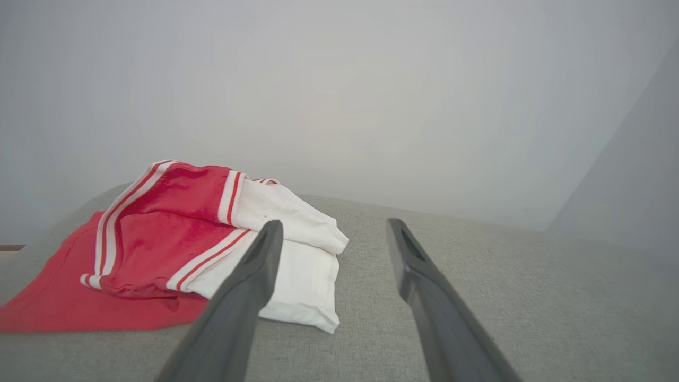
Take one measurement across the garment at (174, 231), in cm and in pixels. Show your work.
True size: about 15.3 cm
Opposite edges: (174, 160), (174, 324)
Apparent size = 324 - 160 = 164 px
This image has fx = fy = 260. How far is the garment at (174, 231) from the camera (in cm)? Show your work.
Distance = focal length * true size / apparent size = 260 * 15.3 / 164 = 24.3 cm
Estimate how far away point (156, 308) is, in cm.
20.6
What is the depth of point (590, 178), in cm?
68.9
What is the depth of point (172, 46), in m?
0.473
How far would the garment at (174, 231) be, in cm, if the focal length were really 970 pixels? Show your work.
Distance = focal length * true size / apparent size = 970 * 15.3 / 164 = 90.5 cm
